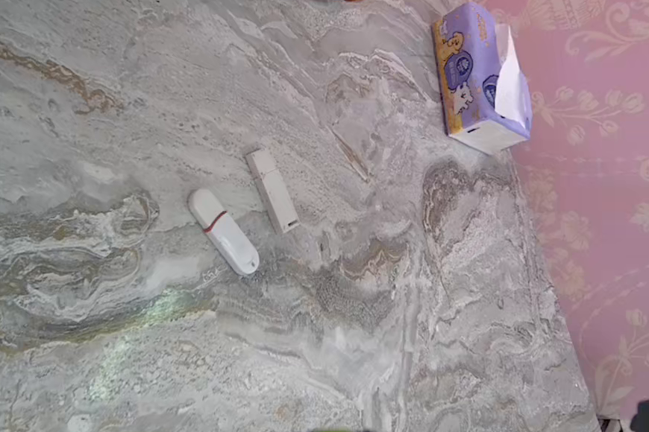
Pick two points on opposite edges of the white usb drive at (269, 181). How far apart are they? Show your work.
Physical size ≈ 5.5 cm
Opposite edges: (257, 150), (289, 229)
Apparent size = sqrt((289 - 257)^2 + (229 - 150)^2) = 85 px
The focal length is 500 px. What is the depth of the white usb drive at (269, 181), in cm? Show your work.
Depth = focal length * physical size / apparent size = 500 * 5.5 / 85 = 32.4 cm
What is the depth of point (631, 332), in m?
0.66
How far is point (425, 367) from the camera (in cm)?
41.8
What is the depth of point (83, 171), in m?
0.26
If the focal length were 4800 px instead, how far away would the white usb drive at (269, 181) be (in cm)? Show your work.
Depth = focal length * physical size / apparent size = 4800 * 5.5 / 85 = 310.6 cm
